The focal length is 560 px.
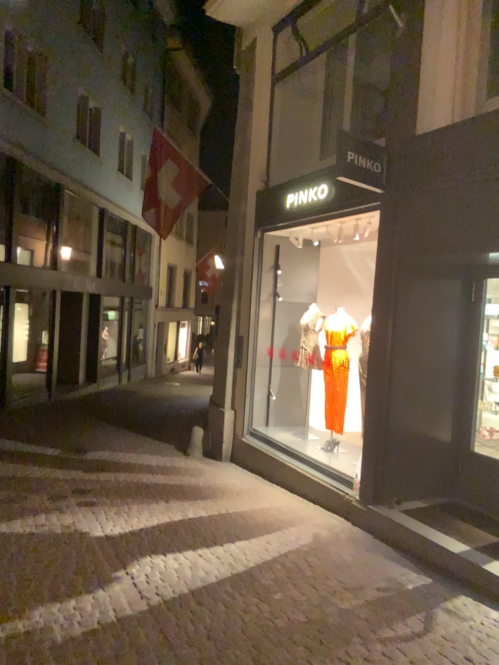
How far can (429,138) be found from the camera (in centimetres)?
467

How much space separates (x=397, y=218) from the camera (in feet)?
16.3

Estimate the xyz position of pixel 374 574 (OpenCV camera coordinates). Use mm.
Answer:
(927, 1836, 4094)

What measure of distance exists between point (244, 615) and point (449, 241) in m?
3.14

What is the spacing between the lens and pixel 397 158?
4984 millimetres

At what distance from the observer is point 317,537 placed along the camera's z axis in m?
4.77

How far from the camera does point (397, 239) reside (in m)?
4.97

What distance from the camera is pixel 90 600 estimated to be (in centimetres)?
361

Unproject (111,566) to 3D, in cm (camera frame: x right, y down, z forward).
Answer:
(-102, 180, 413)

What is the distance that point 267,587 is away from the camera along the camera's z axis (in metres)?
3.85

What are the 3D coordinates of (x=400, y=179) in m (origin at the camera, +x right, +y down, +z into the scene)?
(1.35, -1.30, 4.94)

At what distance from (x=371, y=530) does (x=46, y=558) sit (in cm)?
273

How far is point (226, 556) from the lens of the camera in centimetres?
436

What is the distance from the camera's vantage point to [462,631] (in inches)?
130
